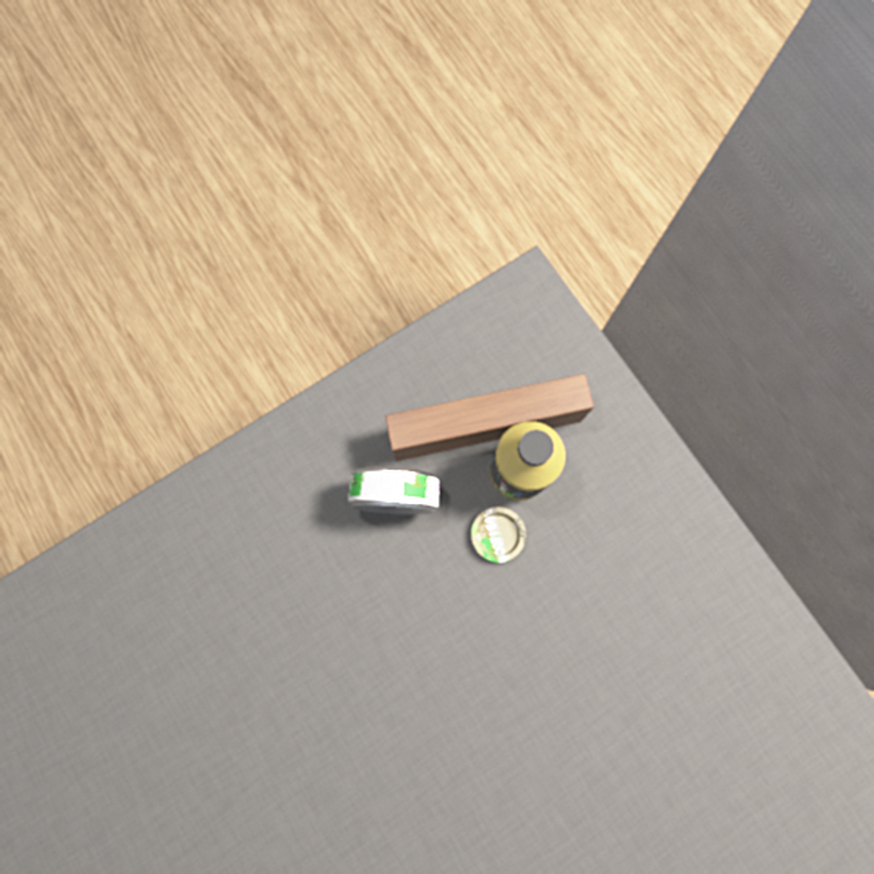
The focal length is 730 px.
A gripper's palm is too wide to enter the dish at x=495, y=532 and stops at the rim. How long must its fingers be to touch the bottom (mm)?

8

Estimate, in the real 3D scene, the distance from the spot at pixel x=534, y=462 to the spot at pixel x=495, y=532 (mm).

140

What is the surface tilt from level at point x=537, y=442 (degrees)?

0

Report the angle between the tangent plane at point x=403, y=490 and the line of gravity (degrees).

74

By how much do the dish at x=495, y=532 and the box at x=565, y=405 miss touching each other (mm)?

68

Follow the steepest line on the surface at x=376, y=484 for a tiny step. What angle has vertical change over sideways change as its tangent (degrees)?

19

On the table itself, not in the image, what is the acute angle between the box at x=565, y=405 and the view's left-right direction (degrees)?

12

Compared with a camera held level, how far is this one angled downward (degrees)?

78

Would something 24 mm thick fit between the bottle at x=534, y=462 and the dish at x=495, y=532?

no

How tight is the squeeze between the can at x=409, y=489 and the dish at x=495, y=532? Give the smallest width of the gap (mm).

44

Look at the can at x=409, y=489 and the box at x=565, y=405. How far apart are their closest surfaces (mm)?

19

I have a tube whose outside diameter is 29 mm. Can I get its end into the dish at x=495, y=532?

yes

